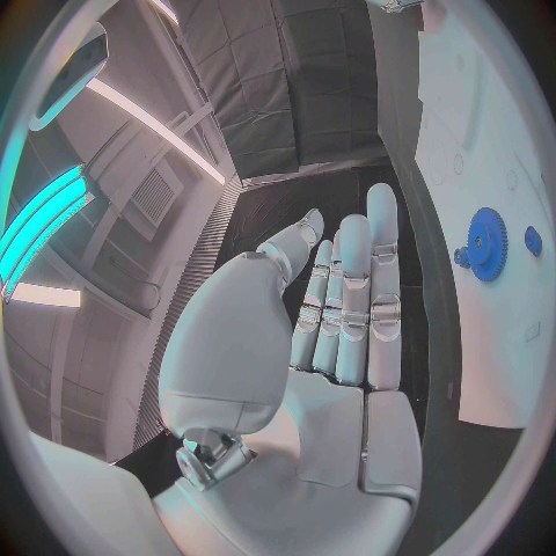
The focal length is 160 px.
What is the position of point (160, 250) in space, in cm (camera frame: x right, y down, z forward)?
(-144.6, -26.9, 154.1)

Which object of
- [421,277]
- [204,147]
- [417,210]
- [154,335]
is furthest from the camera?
[204,147]

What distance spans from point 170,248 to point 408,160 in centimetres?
203.3

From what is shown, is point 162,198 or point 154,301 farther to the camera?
point 162,198

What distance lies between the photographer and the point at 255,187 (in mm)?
1407

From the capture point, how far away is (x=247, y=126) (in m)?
1.007

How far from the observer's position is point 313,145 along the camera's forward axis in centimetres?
107.2

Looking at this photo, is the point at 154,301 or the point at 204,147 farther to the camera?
the point at 204,147

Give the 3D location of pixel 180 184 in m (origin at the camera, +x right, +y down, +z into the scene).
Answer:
(-1.382, -1.032, 1.739)

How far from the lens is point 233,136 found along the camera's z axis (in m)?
1.074

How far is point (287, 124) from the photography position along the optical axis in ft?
3.143

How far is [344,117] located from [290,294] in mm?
1074

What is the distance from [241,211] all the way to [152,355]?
4.204 feet

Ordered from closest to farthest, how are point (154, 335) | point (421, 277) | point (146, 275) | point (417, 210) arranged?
point (417, 210), point (421, 277), point (154, 335), point (146, 275)

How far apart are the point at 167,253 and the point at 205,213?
0.581 metres

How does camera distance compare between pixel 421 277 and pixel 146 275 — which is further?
pixel 146 275

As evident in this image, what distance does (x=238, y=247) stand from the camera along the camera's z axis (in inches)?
44.18

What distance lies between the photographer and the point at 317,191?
1.045 meters

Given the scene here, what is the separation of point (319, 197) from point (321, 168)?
0.321m

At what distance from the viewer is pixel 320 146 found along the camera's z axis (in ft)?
3.500

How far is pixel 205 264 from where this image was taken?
47.17 inches

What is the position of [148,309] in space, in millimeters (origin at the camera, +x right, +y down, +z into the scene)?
(-1307, 247, 1212)

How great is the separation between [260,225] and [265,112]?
2.299 ft
